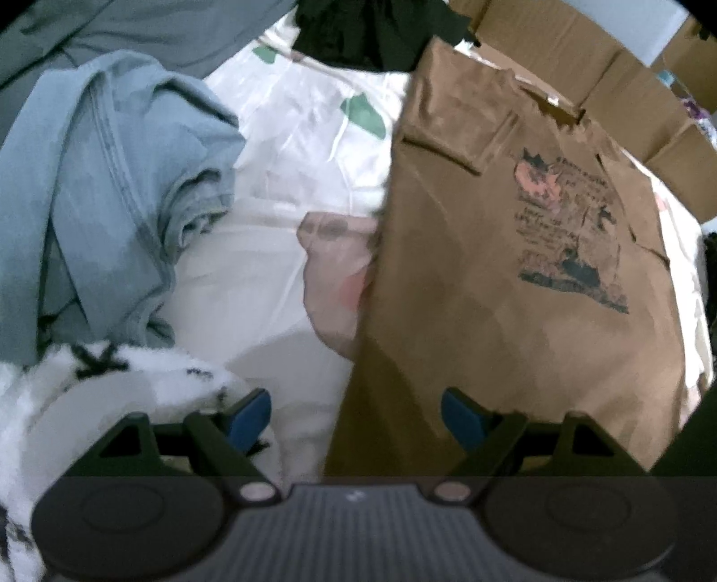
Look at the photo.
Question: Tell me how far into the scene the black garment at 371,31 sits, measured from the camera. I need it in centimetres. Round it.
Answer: Around 35 centimetres

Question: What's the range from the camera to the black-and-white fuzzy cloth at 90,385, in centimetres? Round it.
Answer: Around 14 centimetres

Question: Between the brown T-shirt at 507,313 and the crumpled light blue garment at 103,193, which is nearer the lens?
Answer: The crumpled light blue garment

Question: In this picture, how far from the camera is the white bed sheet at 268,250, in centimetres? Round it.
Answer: Around 29 centimetres

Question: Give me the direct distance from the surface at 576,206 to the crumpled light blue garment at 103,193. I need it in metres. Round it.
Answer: Around 0.54 metres

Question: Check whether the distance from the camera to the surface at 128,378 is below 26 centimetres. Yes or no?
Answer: Yes

